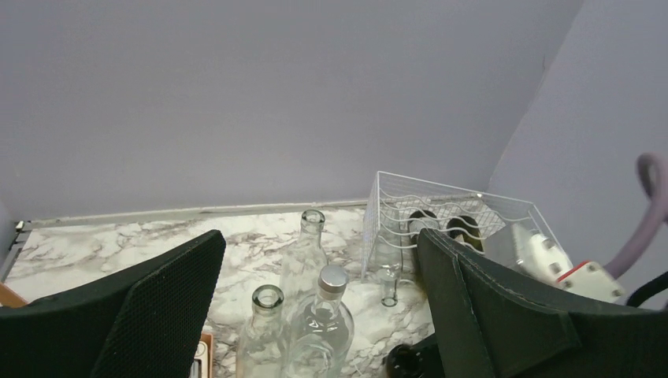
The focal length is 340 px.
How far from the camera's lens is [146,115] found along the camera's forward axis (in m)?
0.628

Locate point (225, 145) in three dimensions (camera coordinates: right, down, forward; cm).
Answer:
(-23.3, -10.0, 71.3)

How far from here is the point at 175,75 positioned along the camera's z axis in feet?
1.978

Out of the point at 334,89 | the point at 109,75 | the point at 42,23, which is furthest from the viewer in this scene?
the point at 334,89

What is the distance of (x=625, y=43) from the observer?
2.298 feet

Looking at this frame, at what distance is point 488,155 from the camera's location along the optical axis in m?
0.993

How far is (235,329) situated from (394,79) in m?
0.585

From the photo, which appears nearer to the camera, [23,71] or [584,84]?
[23,71]

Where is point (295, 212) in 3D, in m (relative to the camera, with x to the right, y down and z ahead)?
(-0.101, 0.047, 0.834)

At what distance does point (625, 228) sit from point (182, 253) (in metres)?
0.903

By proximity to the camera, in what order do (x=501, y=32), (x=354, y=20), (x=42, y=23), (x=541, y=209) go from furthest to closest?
(x=541, y=209), (x=501, y=32), (x=354, y=20), (x=42, y=23)

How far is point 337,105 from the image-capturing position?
736 millimetres

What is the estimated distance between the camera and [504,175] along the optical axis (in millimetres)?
1013

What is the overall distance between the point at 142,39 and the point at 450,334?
0.641 metres

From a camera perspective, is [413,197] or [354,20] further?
[413,197]

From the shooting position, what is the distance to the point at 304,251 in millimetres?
444

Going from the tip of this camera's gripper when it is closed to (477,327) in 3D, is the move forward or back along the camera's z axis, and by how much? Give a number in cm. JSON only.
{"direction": "back", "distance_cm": 5.8}

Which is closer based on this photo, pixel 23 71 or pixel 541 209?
pixel 23 71

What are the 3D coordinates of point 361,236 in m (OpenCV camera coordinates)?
(0.057, 0.102, 0.804)

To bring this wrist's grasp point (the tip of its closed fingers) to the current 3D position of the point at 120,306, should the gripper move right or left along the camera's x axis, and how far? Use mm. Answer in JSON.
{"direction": "left", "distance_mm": 42}

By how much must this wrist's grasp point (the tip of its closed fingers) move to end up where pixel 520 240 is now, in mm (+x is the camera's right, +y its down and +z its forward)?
(110, 8, 41)

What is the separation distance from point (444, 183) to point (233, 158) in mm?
603

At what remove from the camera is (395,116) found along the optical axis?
2.635ft

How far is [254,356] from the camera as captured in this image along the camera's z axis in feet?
1.112

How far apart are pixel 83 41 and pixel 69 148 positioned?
0.664 ft

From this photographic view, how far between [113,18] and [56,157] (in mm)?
286

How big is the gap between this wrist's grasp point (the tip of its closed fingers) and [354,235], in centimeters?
66.0
